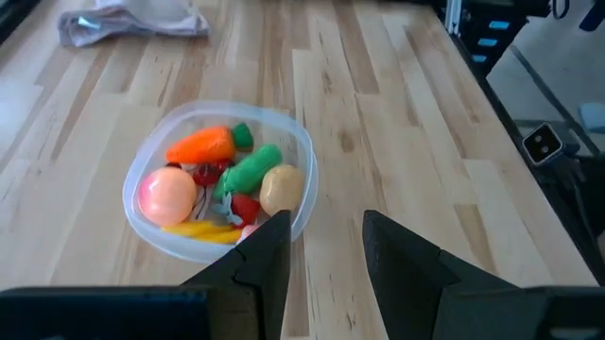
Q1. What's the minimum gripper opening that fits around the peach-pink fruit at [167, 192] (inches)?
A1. 2.0 in.

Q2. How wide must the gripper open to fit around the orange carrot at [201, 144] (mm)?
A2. 38 mm.

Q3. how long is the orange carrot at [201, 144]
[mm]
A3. 91 mm.

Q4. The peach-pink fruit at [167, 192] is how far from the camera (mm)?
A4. 280 mm.

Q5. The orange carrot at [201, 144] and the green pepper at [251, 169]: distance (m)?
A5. 0.059 m.

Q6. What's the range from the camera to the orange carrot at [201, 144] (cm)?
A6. 32.0 cm.

